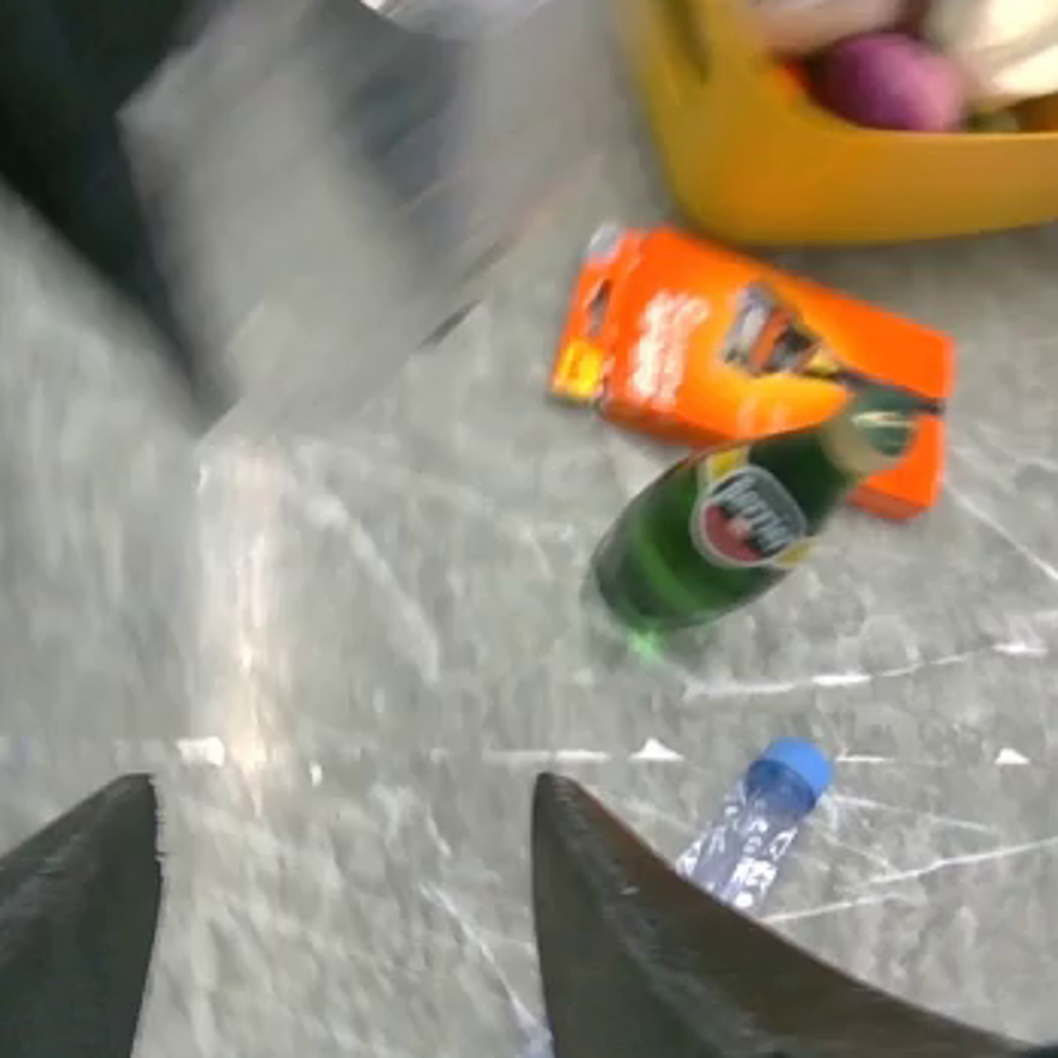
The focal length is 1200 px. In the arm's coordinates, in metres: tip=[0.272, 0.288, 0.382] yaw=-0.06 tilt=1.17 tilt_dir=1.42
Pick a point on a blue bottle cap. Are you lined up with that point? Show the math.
Blue bottle cap: at (801, 756)
Where the gripper would land if it went straight down: (194, 944)
Offset right in the picture: about 0.268 m
Offset up in the picture: about 0.086 m
Picture right, in the arm's axes = (cos(yaw), sin(yaw)) = (cos(-0.06), sin(-0.06)) = (0.998, -0.060)
Picture up, in the arm's axes = (-sin(yaw), cos(yaw)) = (0.060, 0.998)
Move = offset right * picture right + offset up * picture up = 0.268 * (0.998, -0.060) + 0.086 * (0.060, 0.998) = (0.273, 0.070) m
New position = tip + move = (0.272, 0.288) + (0.273, 0.070) = (0.545, 0.358) m
Length of the move = sqrt(0.273^2 + 0.070^2) = 0.282 m
Lined up (within 0.02 m)? 0.282 >= 0.02, so no
